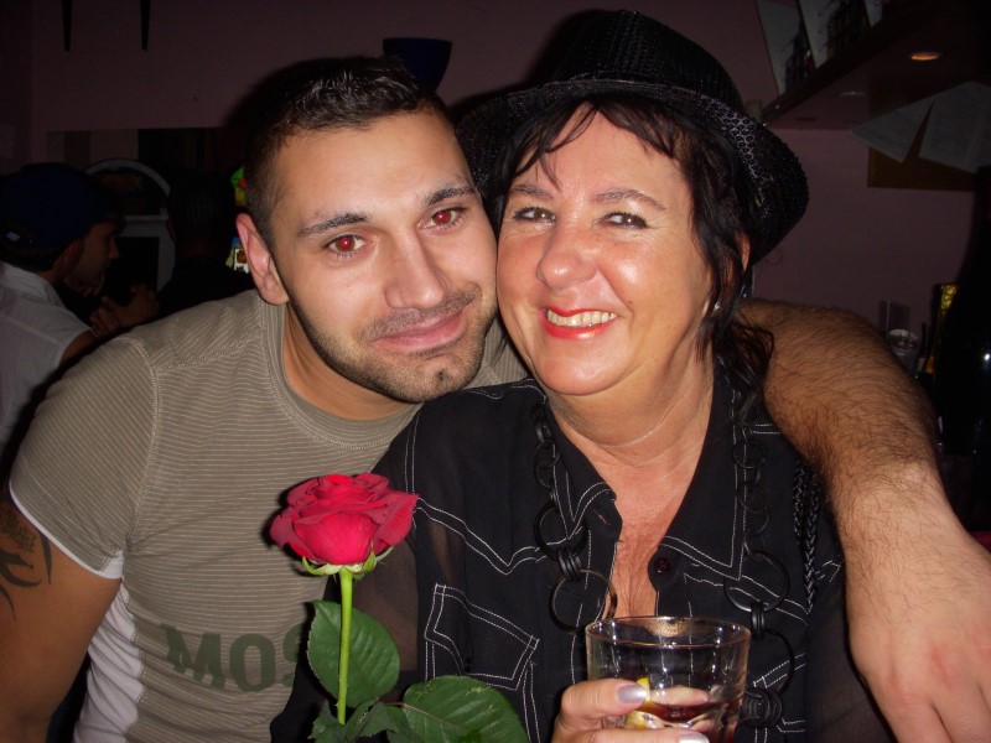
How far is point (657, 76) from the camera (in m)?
0.722
